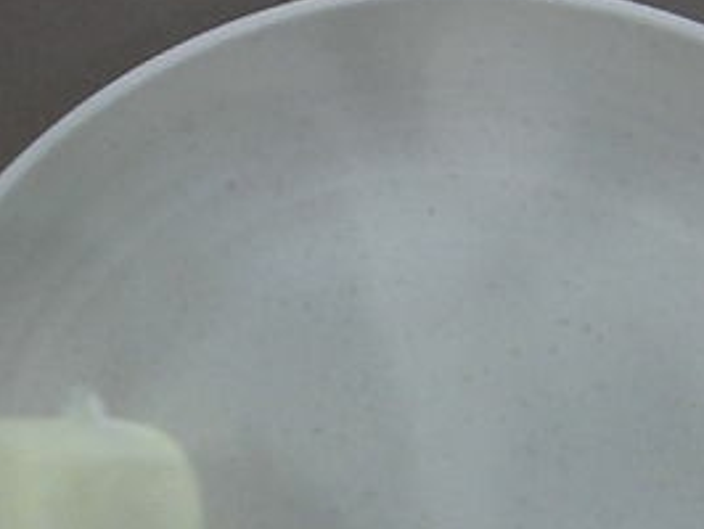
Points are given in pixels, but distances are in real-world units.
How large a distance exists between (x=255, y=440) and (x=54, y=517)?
0.036 meters

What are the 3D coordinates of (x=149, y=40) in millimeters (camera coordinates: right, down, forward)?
(-38, -42, 227)

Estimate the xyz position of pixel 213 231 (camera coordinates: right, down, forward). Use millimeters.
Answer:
(-24, -6, 211)

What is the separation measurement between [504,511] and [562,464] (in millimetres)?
12

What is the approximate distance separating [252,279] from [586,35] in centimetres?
7.0

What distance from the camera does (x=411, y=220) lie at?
21.3 cm

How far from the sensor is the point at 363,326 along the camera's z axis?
213 mm

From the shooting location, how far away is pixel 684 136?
0.203m

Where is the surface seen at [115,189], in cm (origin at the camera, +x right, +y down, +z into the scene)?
(-4.0, -1.3, 20.4)

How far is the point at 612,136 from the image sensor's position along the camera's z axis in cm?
20.6

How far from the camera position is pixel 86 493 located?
8.30 inches

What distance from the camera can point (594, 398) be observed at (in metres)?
0.209

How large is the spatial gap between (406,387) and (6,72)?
0.315 ft

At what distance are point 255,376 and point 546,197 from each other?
0.193 ft

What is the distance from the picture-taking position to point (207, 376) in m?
0.213

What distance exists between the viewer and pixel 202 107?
20.2 cm

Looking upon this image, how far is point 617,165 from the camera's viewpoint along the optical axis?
20.8 centimetres
